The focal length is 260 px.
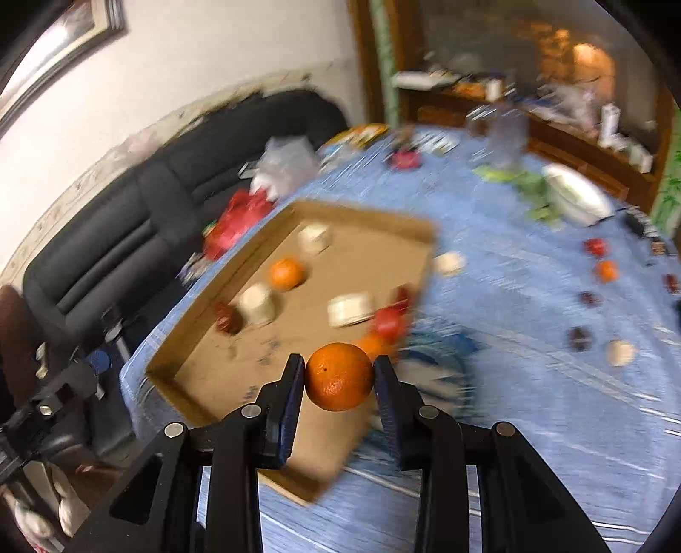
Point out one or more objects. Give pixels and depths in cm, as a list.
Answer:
- orange (339, 377): 10.4 cm

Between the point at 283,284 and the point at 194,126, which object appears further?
the point at 194,126

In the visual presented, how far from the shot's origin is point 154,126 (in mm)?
776

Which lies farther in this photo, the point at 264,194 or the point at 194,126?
the point at 194,126

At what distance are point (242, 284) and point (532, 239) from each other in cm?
39.9

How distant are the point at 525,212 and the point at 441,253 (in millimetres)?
196

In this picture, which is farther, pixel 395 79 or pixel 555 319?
pixel 395 79

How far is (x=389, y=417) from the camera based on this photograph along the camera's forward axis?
8.0 centimetres

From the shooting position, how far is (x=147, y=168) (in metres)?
0.759

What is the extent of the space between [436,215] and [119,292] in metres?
1.110

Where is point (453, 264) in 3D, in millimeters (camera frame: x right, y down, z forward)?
(130, -33, 270)

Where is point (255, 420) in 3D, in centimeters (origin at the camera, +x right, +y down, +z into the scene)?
(-2.5, 3.9, 7.1)

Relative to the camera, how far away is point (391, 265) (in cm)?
29.7

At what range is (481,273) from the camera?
27.2 cm

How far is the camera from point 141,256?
82.2cm

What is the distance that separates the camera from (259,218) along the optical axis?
2.436 feet

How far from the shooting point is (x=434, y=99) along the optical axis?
0.870m

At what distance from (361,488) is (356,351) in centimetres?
13.3
